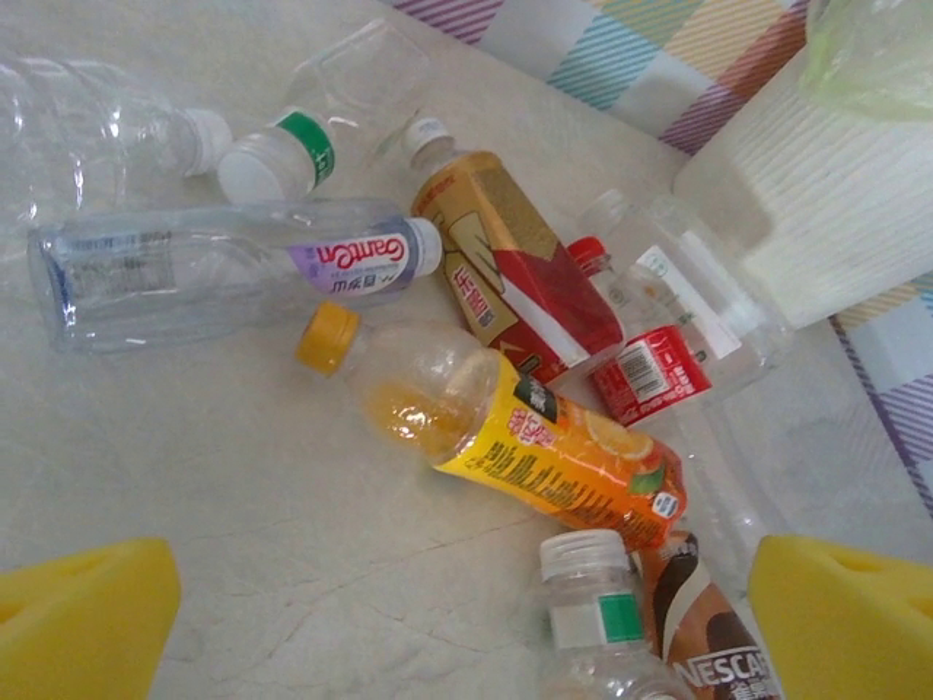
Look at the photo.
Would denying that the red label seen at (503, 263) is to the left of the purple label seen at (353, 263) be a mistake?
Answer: no
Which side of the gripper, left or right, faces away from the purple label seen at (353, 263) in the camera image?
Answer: right
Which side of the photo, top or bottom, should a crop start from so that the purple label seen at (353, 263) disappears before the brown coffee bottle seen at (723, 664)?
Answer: top
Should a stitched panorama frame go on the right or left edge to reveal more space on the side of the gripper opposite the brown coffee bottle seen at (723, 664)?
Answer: left
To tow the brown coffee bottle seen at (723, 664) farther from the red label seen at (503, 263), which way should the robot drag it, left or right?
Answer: right
